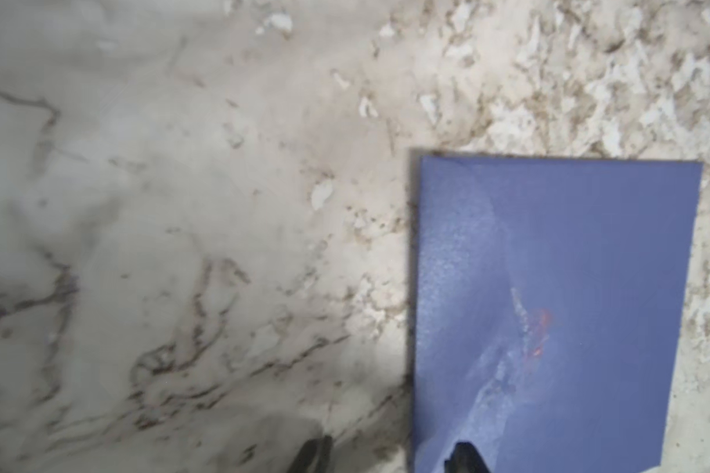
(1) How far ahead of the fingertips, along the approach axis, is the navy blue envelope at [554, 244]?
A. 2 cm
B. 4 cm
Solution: B
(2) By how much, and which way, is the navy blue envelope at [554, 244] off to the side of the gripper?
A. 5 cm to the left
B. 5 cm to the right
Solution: B
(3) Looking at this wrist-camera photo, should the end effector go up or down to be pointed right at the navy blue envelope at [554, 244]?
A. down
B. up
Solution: B
